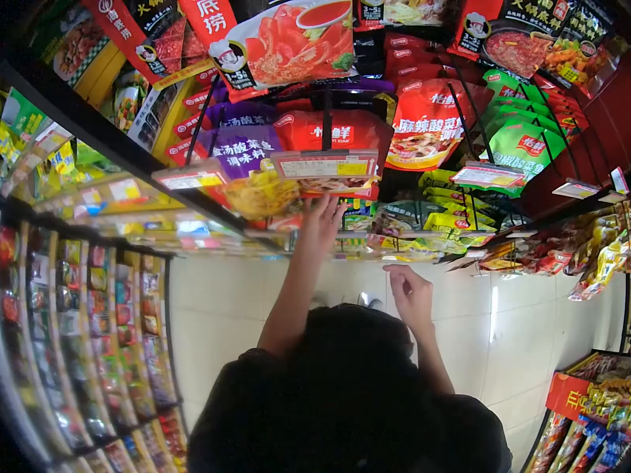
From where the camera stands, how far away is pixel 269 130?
1.195ft

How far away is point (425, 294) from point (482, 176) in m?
0.243

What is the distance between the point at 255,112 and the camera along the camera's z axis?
1.109ft

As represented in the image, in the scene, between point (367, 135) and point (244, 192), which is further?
point (244, 192)

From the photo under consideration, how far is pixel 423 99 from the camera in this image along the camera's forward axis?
31.6 centimetres

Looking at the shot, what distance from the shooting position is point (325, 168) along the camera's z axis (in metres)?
0.237

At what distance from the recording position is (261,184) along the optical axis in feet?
1.388

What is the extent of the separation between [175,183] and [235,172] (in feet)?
0.442

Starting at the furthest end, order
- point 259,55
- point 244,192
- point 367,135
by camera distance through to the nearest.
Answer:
point 244,192, point 367,135, point 259,55

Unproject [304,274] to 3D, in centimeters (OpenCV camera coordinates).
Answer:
(-2.1, 7.3, 45.9)

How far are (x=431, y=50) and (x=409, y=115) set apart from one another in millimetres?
144

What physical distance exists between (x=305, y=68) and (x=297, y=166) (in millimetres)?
105

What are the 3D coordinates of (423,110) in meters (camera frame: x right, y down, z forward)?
(0.180, -0.213, 0.339)

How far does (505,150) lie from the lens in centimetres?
33.1

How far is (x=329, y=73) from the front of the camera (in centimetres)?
21.3

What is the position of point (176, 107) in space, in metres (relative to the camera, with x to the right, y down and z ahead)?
(-0.258, -0.233, 0.344)

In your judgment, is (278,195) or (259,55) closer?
(259,55)

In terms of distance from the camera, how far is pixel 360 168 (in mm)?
234

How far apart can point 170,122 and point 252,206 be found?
236 mm

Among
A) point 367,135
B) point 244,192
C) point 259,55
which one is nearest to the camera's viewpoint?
point 259,55

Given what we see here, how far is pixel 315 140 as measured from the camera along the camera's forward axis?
0.337m

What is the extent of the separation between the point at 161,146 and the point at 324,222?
0.370 metres
